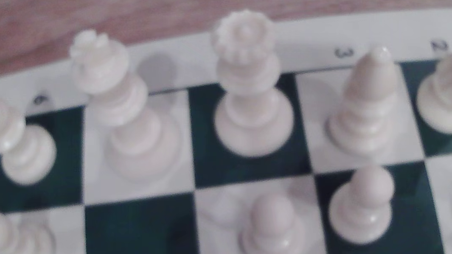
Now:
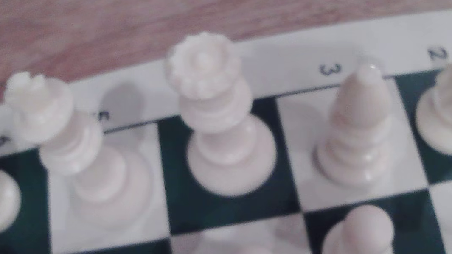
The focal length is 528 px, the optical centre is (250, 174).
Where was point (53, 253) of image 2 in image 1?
[85, 202]
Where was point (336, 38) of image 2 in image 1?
[349, 26]
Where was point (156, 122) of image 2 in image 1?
[187, 89]
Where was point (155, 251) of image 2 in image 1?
[181, 202]
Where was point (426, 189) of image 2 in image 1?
[423, 161]
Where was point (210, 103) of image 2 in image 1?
[246, 70]
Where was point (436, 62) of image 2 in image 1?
[437, 53]
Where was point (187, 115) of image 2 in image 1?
[224, 79]
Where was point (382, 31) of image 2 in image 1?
[390, 22]
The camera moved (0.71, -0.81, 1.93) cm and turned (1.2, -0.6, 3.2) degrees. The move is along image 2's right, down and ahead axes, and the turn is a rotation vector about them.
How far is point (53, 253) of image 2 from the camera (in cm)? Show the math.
In image 1: (85, 202)
Lens distortion: too large to triangulate
Depth: about 14.3 cm
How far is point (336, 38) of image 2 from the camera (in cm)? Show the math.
In image 1: (349, 26)
Lens distortion: too large to triangulate
Depth: about 16.2 cm
